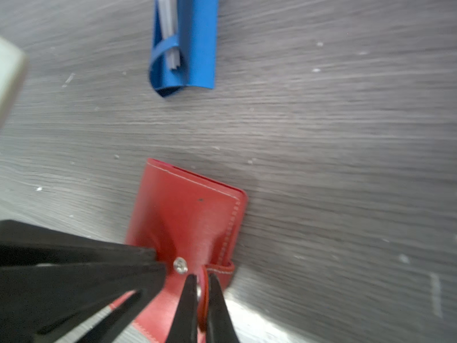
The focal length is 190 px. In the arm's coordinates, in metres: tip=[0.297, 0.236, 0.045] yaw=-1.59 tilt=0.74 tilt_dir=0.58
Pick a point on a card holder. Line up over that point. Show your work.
Card holder: pixel (187, 213)
Where the gripper would land: (212, 274)
Error right in the picture ≈ -0.016 m
Error up in the picture ≈ 0.030 m
Picture right, in the arm's axes = (cos(yaw), sin(yaw)) = (cos(-1.59), sin(-1.59)) = (-0.019, -1.000)
Picture up, in the arm's axes = (-sin(yaw), cos(yaw)) = (1.000, -0.019)
Move = error right × picture right + error up × picture up = -0.016 × (-0.019, -1.000) + 0.030 × (1.000, -0.019) = (0.030, 0.015) m
Goal = tip + move = (0.297, 0.236) + (0.030, 0.015) = (0.327, 0.251) m
Length of the move = √(0.030² + 0.015²) = 0.034 m
Lined up to begin with (within 0.02 m)? 0.034 ≥ 0.02, so no
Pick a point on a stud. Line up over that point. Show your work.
Stud: pixel (180, 265)
Where the gripper would land: (212, 274)
Error right in the picture ≈ -0.020 m
Error up in the picture ≈ 0.002 m
Picture right, in the arm's axes = (cos(yaw), sin(yaw)) = (cos(-1.59), sin(-1.59)) = (-0.019, -1.000)
Picture up, in the arm's axes = (-sin(yaw), cos(yaw)) = (1.000, -0.019)
Move = error right × picture right + error up × picture up = -0.020 × (-0.019, -1.000) + 0.002 × (1.000, -0.019) = (0.002, 0.020) m
Goal = tip + move = (0.297, 0.236) + (0.002, 0.020) = (0.299, 0.256) m
Length of the move = √(0.002² + 0.020²) = 0.02010 m
Lined up to begin with (within 0.02 m)? 0.02010 ≥ 0.02, so no
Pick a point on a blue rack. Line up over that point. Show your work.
Blue rack: pixel (196, 48)
Where the gripper would land: (212, 274)
Error right in the picture ≈ -0.014 m
Error up in the picture ≈ 0.134 m
Picture right, in the arm's axes = (cos(yaw), sin(yaw)) = (cos(-1.59), sin(-1.59)) = (-0.019, -1.000)
Picture up, in the arm's axes = (-sin(yaw), cos(yaw)) = (1.000, -0.019)
Move = error right × picture right + error up × picture up = -0.014 × (-0.019, -1.000) + 0.134 × (1.000, -0.019) = (0.134, 0.011) m
Goal = tip + move = (0.297, 0.236) + (0.134, 0.011) = (0.431, 0.247) m
Length of the move = √(0.134² + 0.011²) = 0.134 m
Lined up to begin with (within 0.02 m)? 0.134 ≥ 0.02, so no
